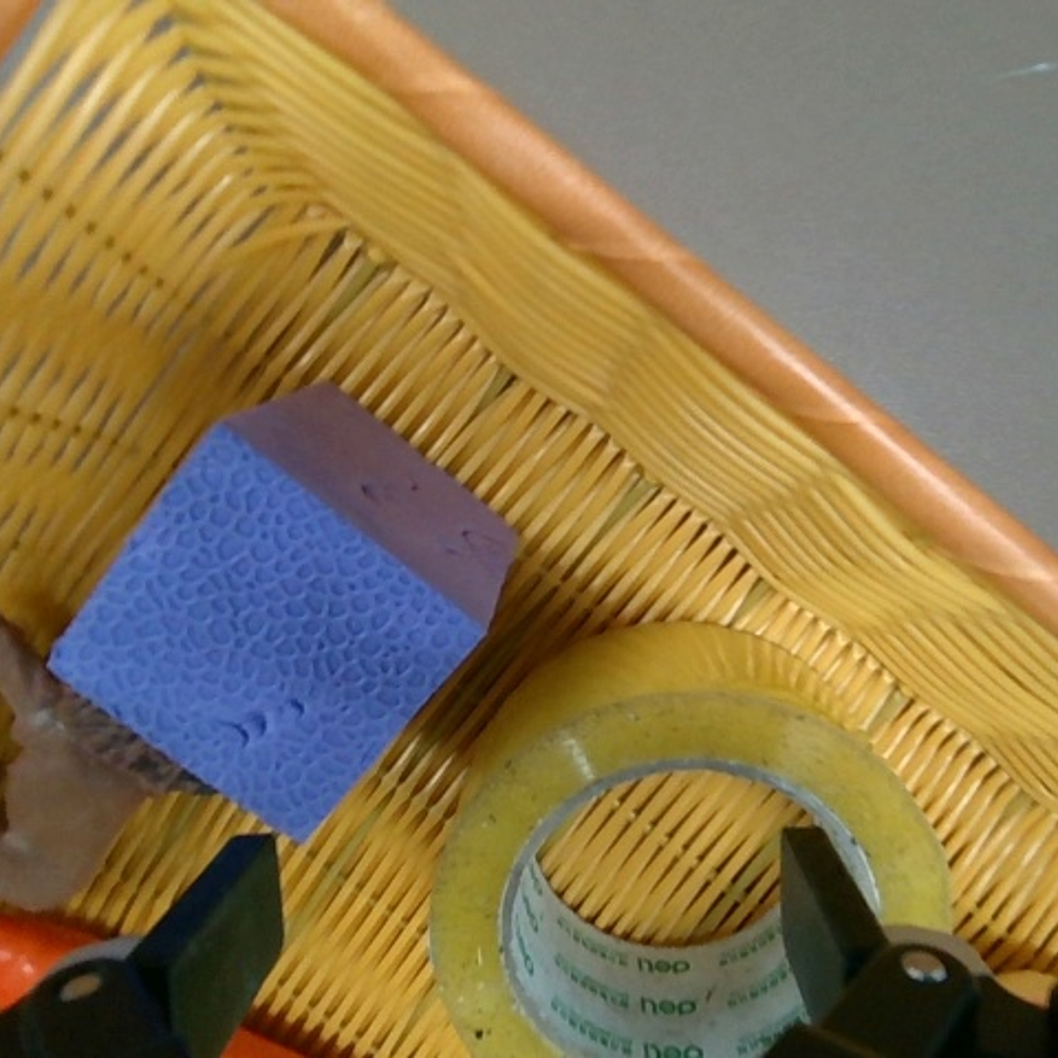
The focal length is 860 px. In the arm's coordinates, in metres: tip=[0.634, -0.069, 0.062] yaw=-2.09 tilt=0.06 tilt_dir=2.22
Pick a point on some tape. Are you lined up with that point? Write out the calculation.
Tape: pixel (651, 699)
Where the gripper would land: (537, 810)
Error right in the image ≈ 0.023 m
Error up in the image ≈ 0.024 m
Image right, in the arm's axes = (cos(yaw), sin(yaw)) = (cos(-2.09), sin(-2.09)) = (-0.496, -0.868)
Image up, in the arm's axes = (-sin(yaw), cos(yaw)) = (0.868, -0.496)
Move = error right * image right + error up * image up = 0.023 * (-0.496, -0.868) + 0.024 * (0.868, -0.496) = (0.009, -0.032) m
Goal = tip + move = (0.634, -0.069) + (0.009, -0.032) = (0.643, -0.101) m
Length of the move = sqrt(0.009^2 + (-0.032)^2) = 0.033 m
Lined up (within 0.02 m)? 0.033 >= 0.02, so no
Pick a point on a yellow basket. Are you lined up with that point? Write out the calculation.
Yellow basket: pixel (214, 208)
Where the gripper would land: (537, 810)
Error right in the image ≈ -0.071 m
Error up in the image ≈ 0.126 m
Image right, in the arm's axes = (cos(yaw), sin(yaw)) = (cos(-2.09), sin(-2.09)) = (-0.496, -0.868)
Image up, in the arm's axes = (-sin(yaw), cos(yaw)) = (0.868, -0.496)
Move = error right * image right + error up * image up = -0.071 * (-0.496, -0.868) + 0.126 * (0.868, -0.496) = (0.145, -0.001) m
Goal = tip + move = (0.634, -0.069) + (0.145, -0.001) = (0.779, -0.070) m
Length of the move = sqrt(0.145^2 + (-0.001)^2) = 0.145 m
Lined up (within 0.02 m)? 0.145 >= 0.02, so no
